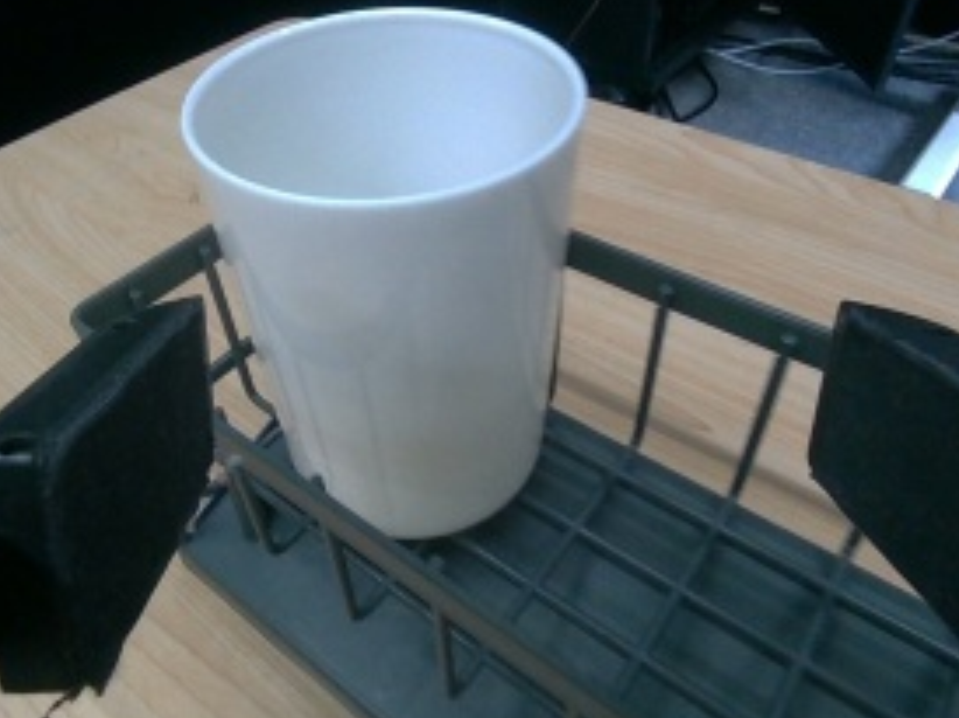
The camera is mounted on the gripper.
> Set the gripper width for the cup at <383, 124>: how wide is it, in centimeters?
Looks like 6.3cm.
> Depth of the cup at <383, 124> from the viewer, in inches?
6.9in or so.
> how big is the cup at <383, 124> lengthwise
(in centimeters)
11.4cm.
